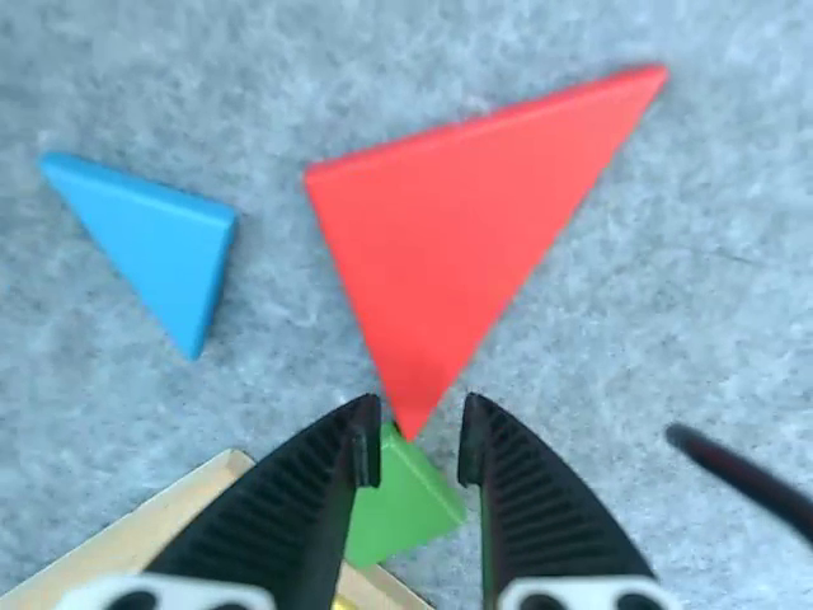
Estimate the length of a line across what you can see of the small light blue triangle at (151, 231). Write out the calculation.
Actual size ~ 2.0 cm
Edges: (113, 261), (197, 196)
Size in pixels = sqrt((197 - 113)**2 + (261 - 196)**2) = 106 px
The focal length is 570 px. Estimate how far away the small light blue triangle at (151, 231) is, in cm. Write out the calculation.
Depth = focal length * actual size / size in pixels = 570 * 2.0 / 106 = 10.8 cm
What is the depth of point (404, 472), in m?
0.140
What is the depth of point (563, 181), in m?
0.107
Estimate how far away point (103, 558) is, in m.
0.150
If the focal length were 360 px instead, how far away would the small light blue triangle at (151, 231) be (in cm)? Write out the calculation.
Depth = focal length * actual size / size in pixels = 360 * 2.0 / 106 = 6.8 cm
